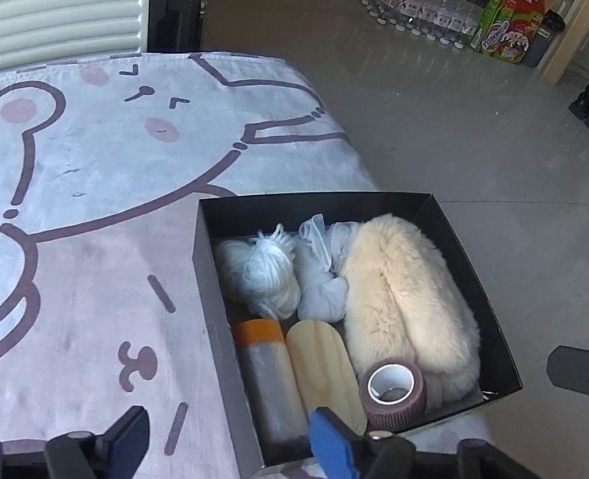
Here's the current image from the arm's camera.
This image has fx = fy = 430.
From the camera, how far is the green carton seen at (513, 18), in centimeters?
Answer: 132.6 centimeters
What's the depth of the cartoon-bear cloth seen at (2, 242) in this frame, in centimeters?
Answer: 30.3 centimeters
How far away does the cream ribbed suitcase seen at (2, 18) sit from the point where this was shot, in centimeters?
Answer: 38.5 centimeters
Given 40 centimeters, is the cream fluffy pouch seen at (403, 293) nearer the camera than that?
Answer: yes
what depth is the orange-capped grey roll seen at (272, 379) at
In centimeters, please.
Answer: 24.9 centimeters
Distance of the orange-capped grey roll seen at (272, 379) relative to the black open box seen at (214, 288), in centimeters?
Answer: 6.7 centimeters
